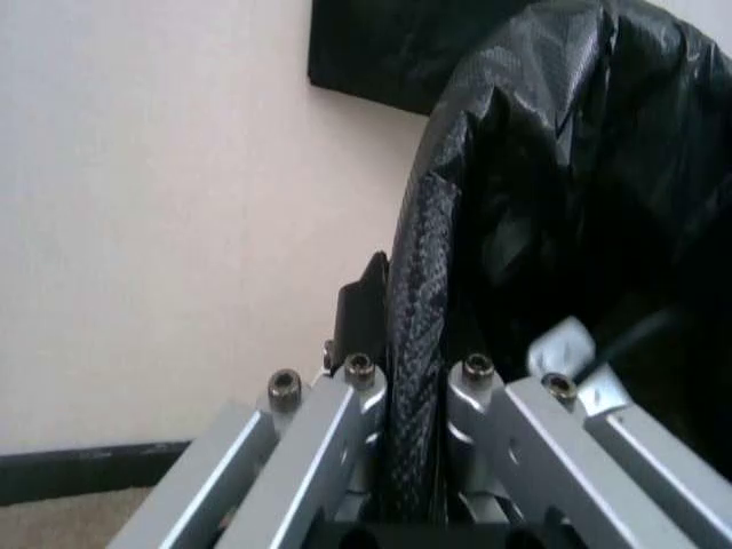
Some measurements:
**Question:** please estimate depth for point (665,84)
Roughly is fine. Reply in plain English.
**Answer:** It's about 0.14 m away.

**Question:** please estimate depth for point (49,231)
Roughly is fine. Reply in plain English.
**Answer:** It's about 0.34 m away.

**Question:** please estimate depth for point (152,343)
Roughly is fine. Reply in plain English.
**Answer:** It's about 0.42 m away.

